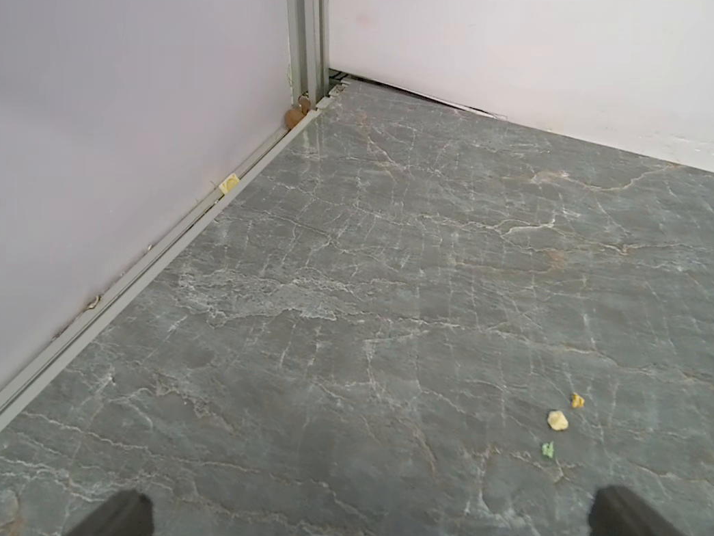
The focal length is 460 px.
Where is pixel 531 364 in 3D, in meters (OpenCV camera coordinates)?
(0.094, 0.048, 0.247)

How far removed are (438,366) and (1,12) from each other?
0.268 m

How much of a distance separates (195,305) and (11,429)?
0.321ft

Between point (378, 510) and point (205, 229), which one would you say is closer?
point (378, 510)

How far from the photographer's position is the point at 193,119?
354 mm

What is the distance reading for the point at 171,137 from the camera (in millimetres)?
336

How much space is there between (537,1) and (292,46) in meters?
0.225

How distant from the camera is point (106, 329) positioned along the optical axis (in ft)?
0.841

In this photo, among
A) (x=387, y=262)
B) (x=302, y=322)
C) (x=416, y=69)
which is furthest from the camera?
(x=416, y=69)

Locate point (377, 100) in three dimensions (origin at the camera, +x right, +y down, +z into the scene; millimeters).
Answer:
(20, -154, 446)

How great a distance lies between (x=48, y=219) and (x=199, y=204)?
12.8 cm

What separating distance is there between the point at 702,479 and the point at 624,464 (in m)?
0.033

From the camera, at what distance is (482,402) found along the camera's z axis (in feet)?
0.757

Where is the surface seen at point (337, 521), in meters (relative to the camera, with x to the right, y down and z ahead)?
(-0.008, 0.097, 0.192)

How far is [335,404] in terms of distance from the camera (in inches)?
8.96

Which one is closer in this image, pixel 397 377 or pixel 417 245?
pixel 397 377

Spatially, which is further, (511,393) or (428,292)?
(428,292)

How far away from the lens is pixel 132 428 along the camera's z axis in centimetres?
21.7

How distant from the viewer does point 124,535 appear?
92 millimetres

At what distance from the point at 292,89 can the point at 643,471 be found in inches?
16.24

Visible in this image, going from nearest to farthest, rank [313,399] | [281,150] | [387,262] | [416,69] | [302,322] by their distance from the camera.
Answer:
[313,399] → [302,322] → [387,262] → [281,150] → [416,69]

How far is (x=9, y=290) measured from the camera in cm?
25.6

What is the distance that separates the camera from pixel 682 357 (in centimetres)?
25.3
